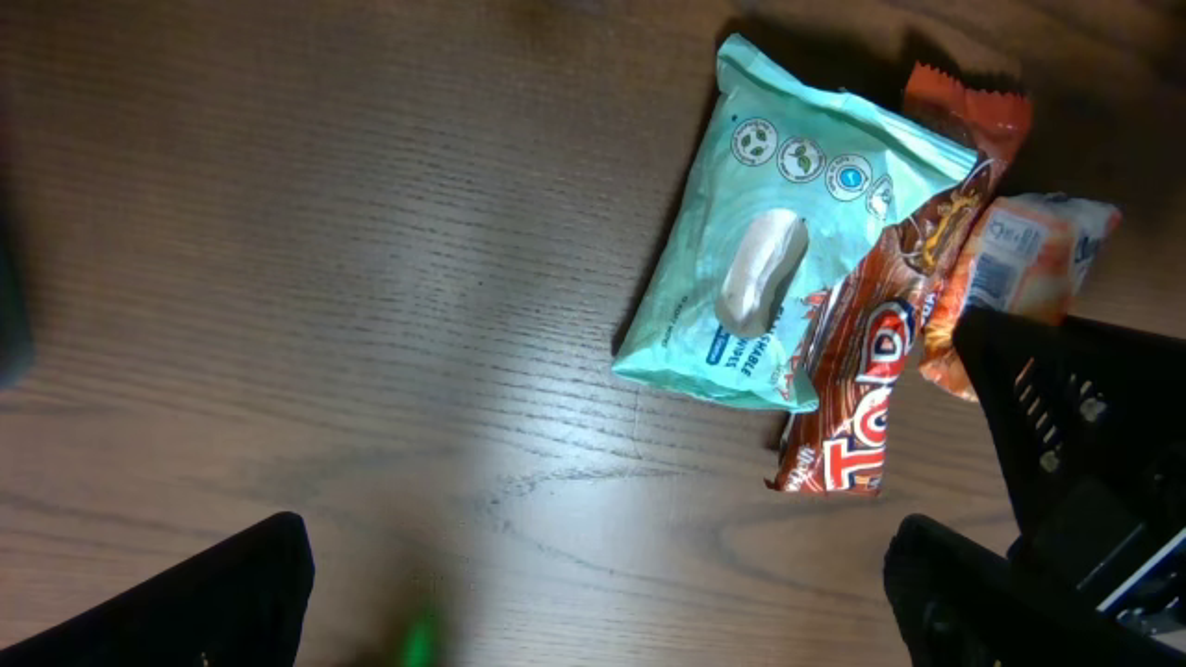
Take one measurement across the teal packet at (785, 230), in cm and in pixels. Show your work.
Physical span ≈ 11.3 cm
Opposite edges: (703, 397), (852, 95)
Span in the image = √((852 − 703)² + (397 − 95)²) = 337 px
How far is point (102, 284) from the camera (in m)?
0.23
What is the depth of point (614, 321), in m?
0.24
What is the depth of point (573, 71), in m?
0.20
